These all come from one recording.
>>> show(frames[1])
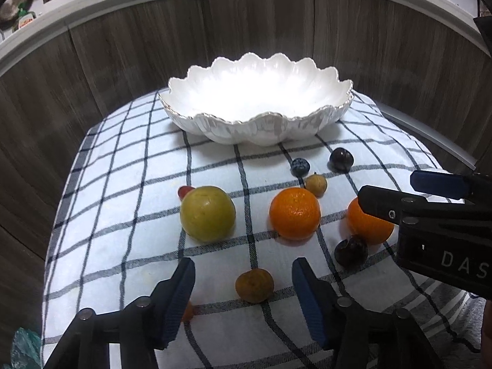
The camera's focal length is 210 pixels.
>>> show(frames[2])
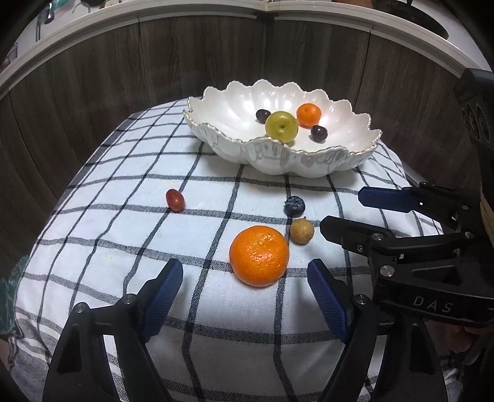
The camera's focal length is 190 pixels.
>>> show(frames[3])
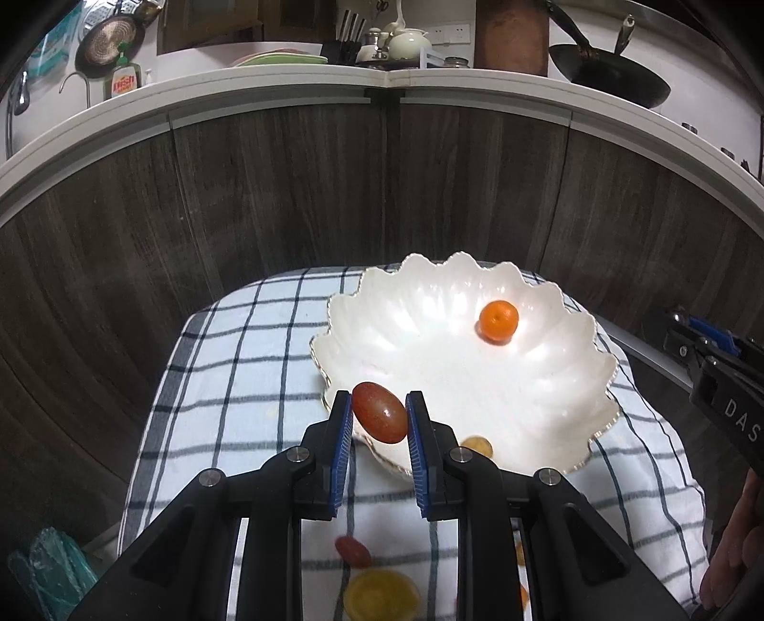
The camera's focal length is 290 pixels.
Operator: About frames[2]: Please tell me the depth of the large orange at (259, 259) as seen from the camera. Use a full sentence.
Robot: The estimated depth of the large orange at (259, 259) from the camera is 12.2 centimetres.
